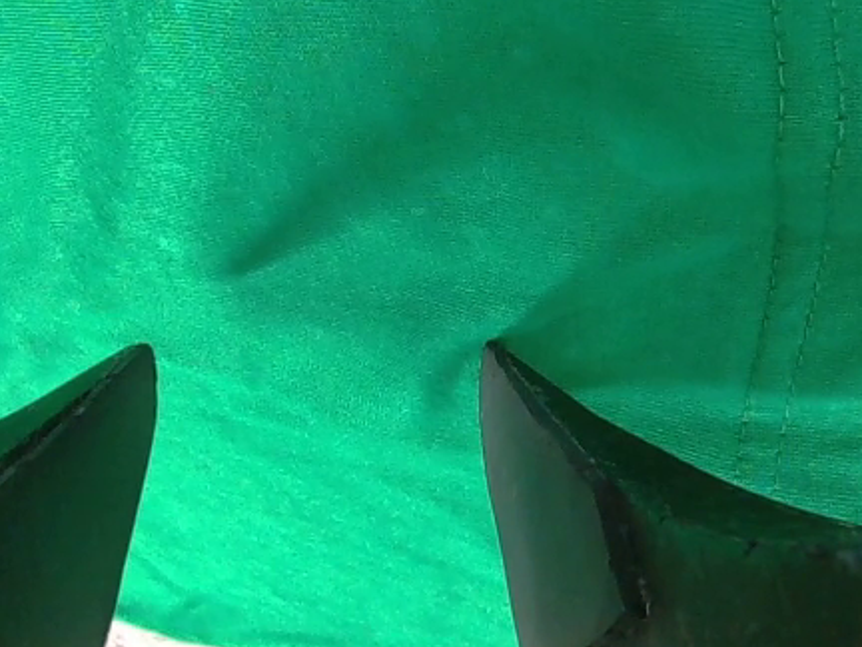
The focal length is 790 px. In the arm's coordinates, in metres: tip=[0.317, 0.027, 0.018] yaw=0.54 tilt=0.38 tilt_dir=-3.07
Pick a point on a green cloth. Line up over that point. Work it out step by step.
Green cloth: pixel (308, 90)
Where the gripper would land: (335, 324)
Error right in the picture ~ -0.004 m
Error up in the picture ~ 0.051 m
Picture right, in the arm's axes = (cos(yaw), sin(yaw)) = (cos(0.54), sin(0.54)) = (0.858, 0.514)
Picture up, in the arm's axes = (-sin(yaw), cos(yaw)) = (-0.514, 0.858)
Move = error right * picture right + error up * picture up = -0.004 * (0.858, 0.514) + 0.051 * (-0.514, 0.858) = (-0.030, 0.042) m
Target = tip + move = (0.317, 0.027) + (-0.030, 0.042) = (0.287, 0.069) m
Distance to move = sqrt((-0.030)**2 + 0.042**2) = 0.052 m
Lined up already (within 0.02 m)? 0.052 >= 0.02, so no
